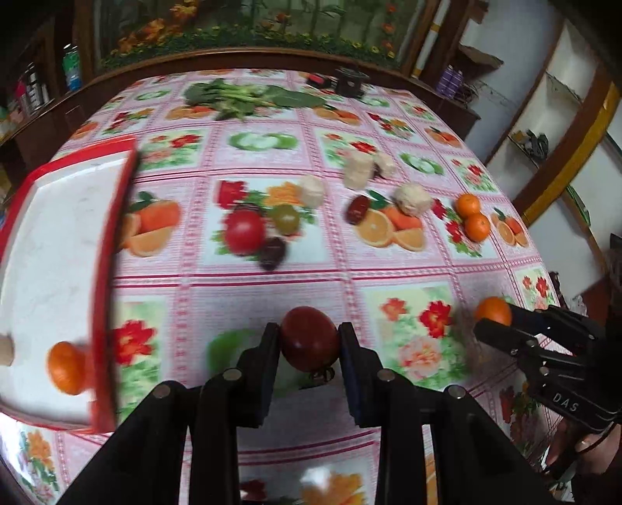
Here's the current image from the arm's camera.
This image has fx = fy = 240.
Operator: Which object has the greater depth, the point at x=425, y=127 or the point at x=244, y=333? Tell me briefly.
Robot: The point at x=425, y=127 is the farther one.
Operator: Work out how far the dark red tomato at x=310, y=338 is from the camera's viewpoint. Tell me briefly.
Robot: 4.0 inches from the camera.
Operator: is there a red-rimmed white tray here
Robot: yes
Operator: From this vantage point, how far off is the point at x=153, y=345? Tell me briefly.
Robot: Roughly 5.1 inches from the viewpoint.
Operator: Locate a green fruit and estimate the distance from the camera (inches).
Robot: x=286, y=218, 7.1 inches
